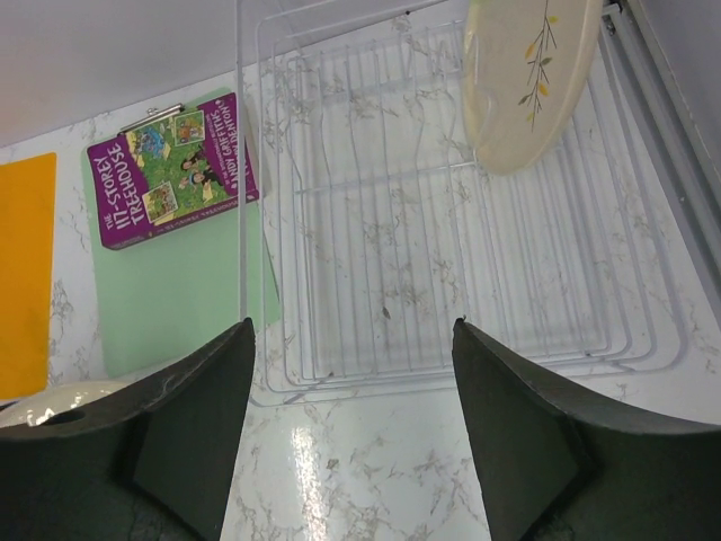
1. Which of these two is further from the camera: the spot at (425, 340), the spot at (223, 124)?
spot at (223, 124)
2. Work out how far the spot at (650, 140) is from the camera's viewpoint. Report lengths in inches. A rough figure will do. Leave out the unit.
17
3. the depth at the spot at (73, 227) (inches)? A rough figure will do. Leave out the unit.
22
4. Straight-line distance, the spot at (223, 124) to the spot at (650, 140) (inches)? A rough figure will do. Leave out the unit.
18
